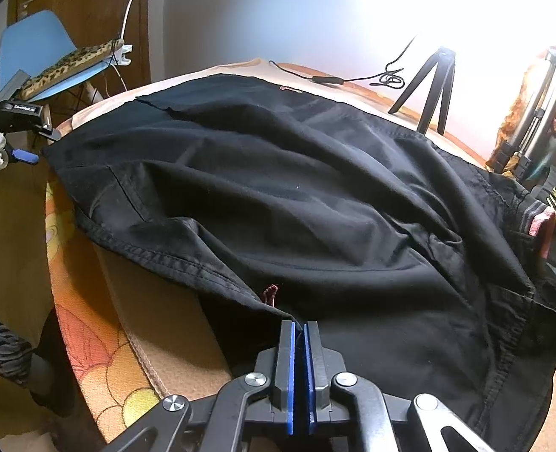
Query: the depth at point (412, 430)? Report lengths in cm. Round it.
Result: 5 centimeters.
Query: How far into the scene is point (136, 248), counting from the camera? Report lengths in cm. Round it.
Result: 14 centimeters.
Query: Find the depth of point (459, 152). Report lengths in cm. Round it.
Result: 37 centimeters.
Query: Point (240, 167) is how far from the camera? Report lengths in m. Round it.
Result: 0.24 meters.
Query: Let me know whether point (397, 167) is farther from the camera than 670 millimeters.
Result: No.
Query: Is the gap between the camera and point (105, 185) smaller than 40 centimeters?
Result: Yes.
